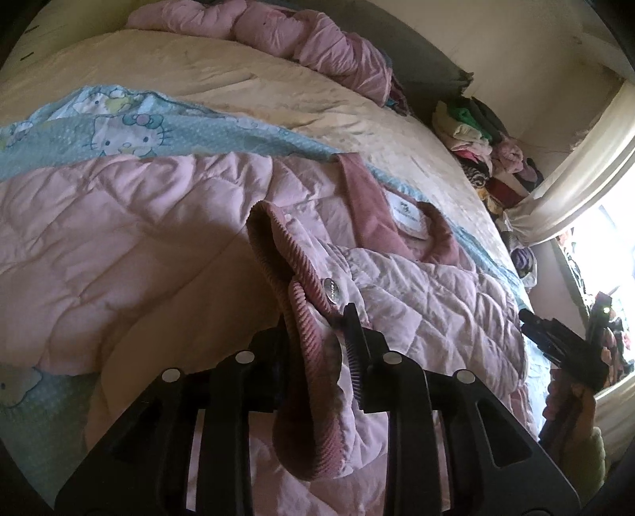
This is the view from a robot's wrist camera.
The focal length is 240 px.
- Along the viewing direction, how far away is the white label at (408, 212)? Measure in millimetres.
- Maybe 336 millimetres.
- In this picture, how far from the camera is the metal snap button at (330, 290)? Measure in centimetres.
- That's 10.9 centimetres.
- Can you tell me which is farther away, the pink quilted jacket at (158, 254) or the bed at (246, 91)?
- That's the bed.
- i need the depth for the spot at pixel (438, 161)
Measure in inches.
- 34.7 inches.
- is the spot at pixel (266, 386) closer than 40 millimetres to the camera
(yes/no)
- No
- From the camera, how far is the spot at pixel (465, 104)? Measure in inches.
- It's about 47.7 inches away.
